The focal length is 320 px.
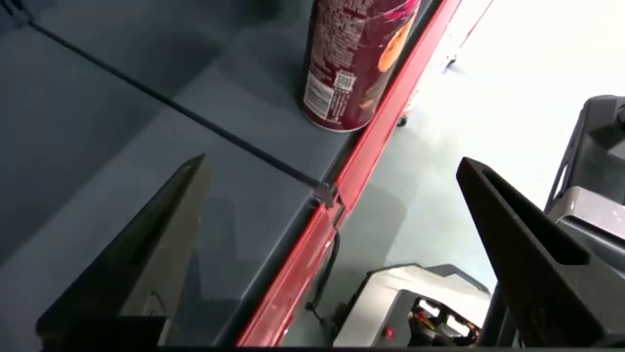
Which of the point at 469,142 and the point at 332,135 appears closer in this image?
the point at 332,135

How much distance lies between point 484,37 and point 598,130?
61.20 inches

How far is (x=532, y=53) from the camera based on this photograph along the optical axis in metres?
1.70

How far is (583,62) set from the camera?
65.74 inches

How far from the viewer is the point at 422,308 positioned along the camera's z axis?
987mm

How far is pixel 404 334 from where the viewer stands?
88.2 centimetres

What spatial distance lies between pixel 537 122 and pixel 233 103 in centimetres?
171.1

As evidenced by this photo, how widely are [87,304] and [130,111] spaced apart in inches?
8.77

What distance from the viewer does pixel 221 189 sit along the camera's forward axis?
231mm

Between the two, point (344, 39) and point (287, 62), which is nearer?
point (344, 39)

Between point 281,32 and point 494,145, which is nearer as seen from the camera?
point 281,32

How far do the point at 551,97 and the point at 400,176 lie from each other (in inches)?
38.40

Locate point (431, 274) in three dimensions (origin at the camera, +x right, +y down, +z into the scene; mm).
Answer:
(353, 271, 952)

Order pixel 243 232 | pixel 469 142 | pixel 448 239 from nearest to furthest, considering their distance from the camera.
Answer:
1. pixel 243 232
2. pixel 448 239
3. pixel 469 142

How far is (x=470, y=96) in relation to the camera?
154.2 cm

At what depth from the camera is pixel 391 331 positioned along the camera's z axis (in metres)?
0.85

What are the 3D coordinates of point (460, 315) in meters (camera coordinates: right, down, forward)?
(0.436, 0.389, 0.944)

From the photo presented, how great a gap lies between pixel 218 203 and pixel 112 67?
156mm

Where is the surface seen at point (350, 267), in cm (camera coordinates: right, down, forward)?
(13.2, 29.2, 110.8)

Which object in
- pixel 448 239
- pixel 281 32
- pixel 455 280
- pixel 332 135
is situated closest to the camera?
pixel 332 135

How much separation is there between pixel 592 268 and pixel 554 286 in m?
0.01

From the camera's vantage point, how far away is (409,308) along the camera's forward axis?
35.70 inches

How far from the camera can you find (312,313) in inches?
39.98
